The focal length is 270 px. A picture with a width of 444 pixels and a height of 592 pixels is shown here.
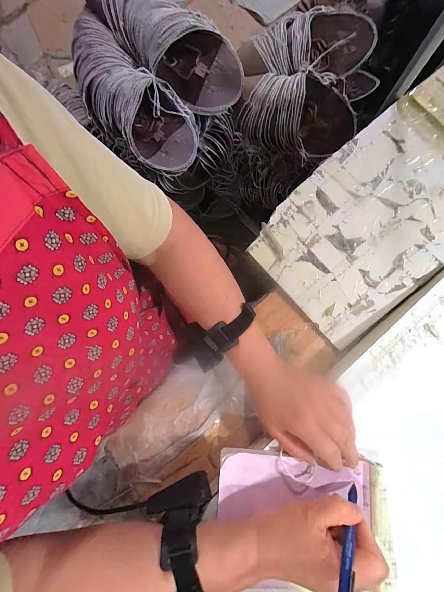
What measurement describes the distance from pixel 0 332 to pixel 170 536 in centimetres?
27.0

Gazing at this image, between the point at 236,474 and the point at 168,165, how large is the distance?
666mm

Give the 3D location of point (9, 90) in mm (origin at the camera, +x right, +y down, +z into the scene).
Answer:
(-121, -118, 146)

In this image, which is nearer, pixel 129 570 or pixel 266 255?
pixel 129 570

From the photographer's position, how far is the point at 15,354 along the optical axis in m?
0.181

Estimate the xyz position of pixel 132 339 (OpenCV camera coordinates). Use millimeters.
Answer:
(-83, 39, 255)

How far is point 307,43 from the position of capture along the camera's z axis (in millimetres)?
610

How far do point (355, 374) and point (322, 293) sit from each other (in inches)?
4.62

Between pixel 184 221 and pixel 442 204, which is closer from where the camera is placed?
pixel 184 221

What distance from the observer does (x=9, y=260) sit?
15.7 centimetres

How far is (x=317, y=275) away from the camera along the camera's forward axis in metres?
0.398

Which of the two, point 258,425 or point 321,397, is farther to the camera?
point 258,425

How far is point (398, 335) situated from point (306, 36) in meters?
0.722

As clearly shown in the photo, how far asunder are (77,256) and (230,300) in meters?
0.189

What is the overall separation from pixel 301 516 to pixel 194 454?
0.529 ft

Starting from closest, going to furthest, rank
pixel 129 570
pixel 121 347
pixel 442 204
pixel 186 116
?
pixel 121 347, pixel 129 570, pixel 442 204, pixel 186 116

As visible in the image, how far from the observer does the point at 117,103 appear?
638 millimetres

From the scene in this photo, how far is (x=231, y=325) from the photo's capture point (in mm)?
345

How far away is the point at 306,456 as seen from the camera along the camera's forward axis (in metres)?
0.327

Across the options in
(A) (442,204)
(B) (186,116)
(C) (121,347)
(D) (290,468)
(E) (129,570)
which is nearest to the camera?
(C) (121,347)

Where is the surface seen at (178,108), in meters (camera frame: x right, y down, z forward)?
(-0.112, -0.481, 0.650)

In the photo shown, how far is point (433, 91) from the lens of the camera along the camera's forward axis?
37.4 cm

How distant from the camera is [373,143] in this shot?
392 mm
